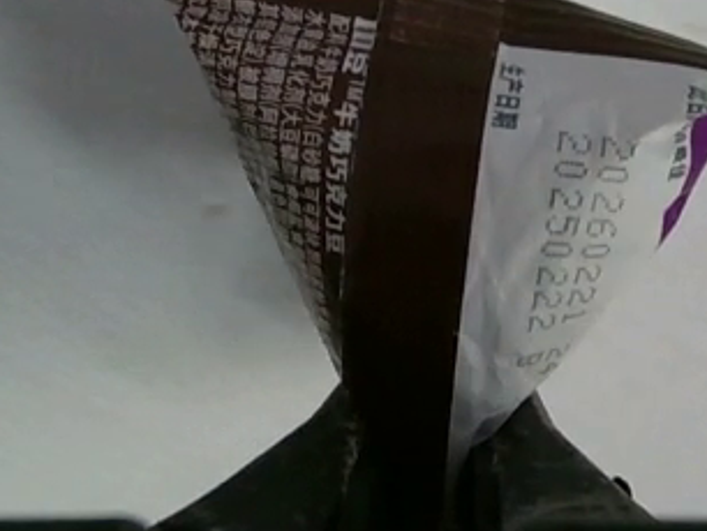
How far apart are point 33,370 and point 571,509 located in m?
0.122

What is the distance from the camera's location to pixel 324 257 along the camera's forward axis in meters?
0.096

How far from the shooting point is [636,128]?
88mm

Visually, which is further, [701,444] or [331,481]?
[701,444]

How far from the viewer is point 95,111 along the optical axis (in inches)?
5.67

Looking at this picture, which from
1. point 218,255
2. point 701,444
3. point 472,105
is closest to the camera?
point 472,105

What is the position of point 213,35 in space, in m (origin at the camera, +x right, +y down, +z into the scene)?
(-0.014, -0.023, 0.093)

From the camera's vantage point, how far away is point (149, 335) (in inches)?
6.87

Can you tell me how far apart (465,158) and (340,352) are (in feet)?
0.089

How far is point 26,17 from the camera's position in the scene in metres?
0.133

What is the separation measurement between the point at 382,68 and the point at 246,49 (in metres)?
0.014

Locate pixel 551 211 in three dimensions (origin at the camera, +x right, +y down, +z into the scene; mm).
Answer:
(20, -6, 91)

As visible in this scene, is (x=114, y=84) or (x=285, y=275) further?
(x=285, y=275)

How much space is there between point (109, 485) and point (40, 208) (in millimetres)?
71

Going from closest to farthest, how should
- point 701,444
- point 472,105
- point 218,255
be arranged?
1. point 472,105
2. point 218,255
3. point 701,444

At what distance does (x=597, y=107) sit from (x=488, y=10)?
14mm

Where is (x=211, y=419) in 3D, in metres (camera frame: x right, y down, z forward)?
(-0.028, 0.032, 0.192)

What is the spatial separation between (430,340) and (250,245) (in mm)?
75

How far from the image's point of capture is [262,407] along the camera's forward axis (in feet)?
0.632

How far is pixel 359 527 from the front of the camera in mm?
84

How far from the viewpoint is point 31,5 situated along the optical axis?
0.132 m

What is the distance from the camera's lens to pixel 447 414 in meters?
0.100

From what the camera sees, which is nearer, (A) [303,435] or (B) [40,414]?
(A) [303,435]
